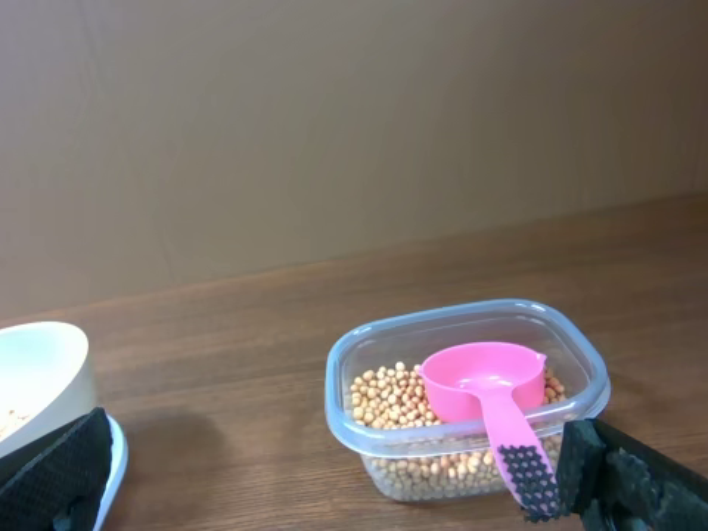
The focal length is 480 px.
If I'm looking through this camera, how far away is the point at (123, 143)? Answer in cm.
56.0

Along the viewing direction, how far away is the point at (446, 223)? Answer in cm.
63.1

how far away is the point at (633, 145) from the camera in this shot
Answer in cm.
60.1

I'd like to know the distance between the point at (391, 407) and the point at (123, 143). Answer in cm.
45.3

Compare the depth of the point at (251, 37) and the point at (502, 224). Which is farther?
point at (502, 224)

